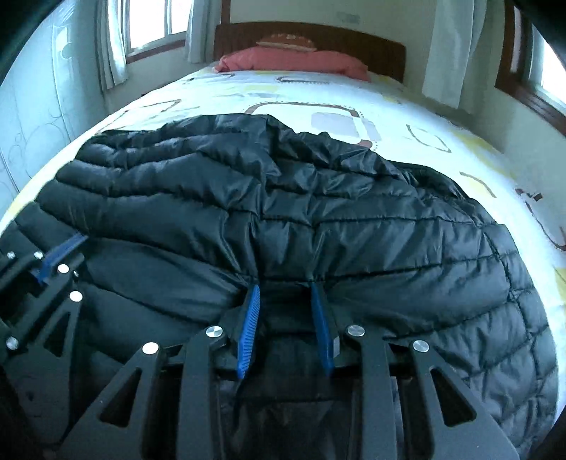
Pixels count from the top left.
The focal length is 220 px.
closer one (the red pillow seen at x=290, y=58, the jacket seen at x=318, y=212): jacket
